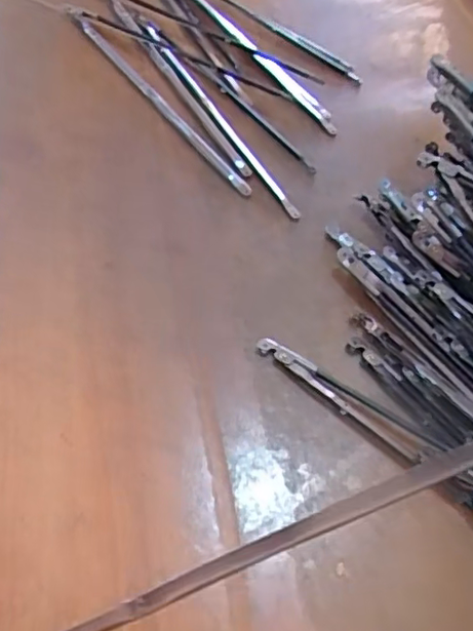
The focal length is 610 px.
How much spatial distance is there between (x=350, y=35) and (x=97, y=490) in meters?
0.331

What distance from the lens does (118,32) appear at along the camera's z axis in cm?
37.4

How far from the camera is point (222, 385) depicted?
0.263m

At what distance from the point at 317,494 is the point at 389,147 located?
19.5 centimetres

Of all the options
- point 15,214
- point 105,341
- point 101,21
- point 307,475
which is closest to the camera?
point 307,475

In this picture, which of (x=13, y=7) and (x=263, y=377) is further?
(x=13, y=7)

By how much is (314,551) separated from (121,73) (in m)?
0.286

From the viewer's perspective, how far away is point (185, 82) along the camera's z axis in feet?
1.174

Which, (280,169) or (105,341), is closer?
(105,341)

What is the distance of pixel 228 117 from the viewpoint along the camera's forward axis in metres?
0.346

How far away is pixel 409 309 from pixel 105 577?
0.162 metres

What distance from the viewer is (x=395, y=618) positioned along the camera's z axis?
0.218 m

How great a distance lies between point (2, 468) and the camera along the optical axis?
23.9 cm

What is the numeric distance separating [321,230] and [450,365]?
0.094 metres

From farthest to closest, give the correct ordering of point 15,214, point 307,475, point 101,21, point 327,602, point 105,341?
1. point 101,21
2. point 15,214
3. point 105,341
4. point 307,475
5. point 327,602

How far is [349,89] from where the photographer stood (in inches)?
14.56

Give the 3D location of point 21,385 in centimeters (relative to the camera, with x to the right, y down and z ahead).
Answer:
(-8.8, 2.8, 25.7)

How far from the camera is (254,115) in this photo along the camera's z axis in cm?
34.9

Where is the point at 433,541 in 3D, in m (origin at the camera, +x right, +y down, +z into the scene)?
(0.073, 0.083, 0.231)

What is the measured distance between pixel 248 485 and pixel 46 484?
7.5cm

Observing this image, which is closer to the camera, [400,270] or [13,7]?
[400,270]

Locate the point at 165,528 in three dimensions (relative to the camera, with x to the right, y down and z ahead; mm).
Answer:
(-25, 77, 230)

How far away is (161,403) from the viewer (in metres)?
0.258
